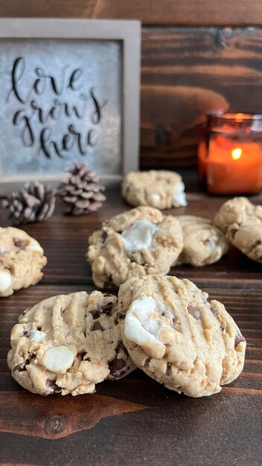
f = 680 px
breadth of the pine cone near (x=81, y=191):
44 millimetres.
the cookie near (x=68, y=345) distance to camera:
365 millimetres.
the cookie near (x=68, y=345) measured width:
63 millimetres.
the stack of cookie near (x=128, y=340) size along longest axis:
123 millimetres.
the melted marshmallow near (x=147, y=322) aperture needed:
25 millimetres.
